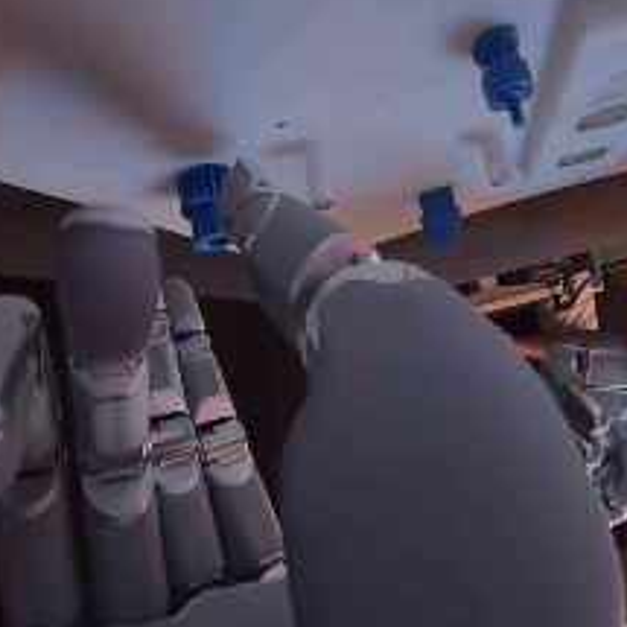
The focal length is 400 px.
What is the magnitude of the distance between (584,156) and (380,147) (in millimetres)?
105

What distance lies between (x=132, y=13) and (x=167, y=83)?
22 millimetres

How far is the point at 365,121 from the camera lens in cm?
12.5

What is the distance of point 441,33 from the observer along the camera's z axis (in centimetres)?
9.1

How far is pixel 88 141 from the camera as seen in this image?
0.321 feet

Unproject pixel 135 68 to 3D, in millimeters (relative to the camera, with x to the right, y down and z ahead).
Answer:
(-40, -46, 79)

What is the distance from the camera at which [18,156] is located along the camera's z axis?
9.0 cm

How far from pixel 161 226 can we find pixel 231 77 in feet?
0.287

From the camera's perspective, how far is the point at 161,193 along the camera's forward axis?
139 millimetres

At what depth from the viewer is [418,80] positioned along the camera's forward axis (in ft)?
0.356

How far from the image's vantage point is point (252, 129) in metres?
0.117

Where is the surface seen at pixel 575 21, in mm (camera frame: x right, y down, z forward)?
(70, -63, 81)

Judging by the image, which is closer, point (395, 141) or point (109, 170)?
point (109, 170)

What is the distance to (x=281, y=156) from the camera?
13.6cm

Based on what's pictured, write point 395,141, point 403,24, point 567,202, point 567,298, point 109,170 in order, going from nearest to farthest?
point 403,24
point 109,170
point 395,141
point 567,202
point 567,298

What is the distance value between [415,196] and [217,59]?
0.454 ft

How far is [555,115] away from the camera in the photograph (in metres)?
0.120

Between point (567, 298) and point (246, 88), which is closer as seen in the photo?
point (246, 88)

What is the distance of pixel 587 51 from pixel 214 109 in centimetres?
10.6

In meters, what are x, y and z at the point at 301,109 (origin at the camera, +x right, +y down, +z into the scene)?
(-0.003, -0.049, 0.113)

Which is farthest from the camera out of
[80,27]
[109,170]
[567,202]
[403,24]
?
[567,202]

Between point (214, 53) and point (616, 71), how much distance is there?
0.390 ft

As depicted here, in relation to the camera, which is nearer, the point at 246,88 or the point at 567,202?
the point at 246,88
